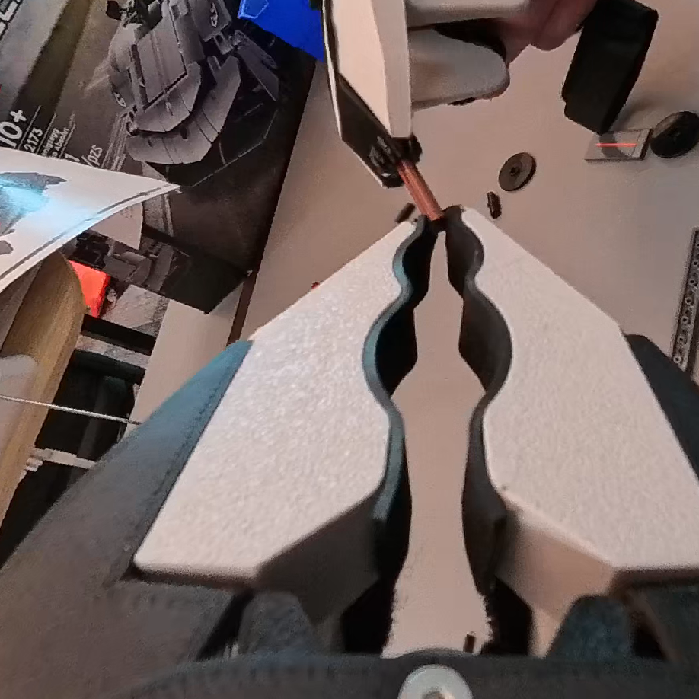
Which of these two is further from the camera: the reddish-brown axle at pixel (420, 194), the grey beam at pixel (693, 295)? The grey beam
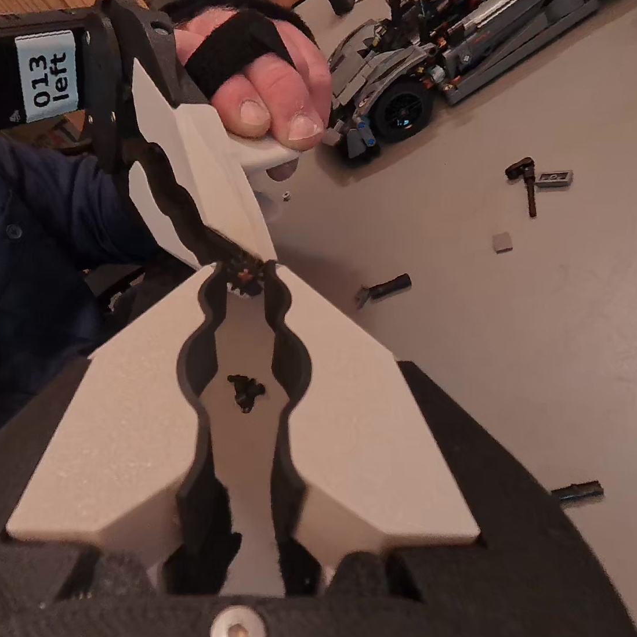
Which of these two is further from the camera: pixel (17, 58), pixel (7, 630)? Pixel (17, 58)
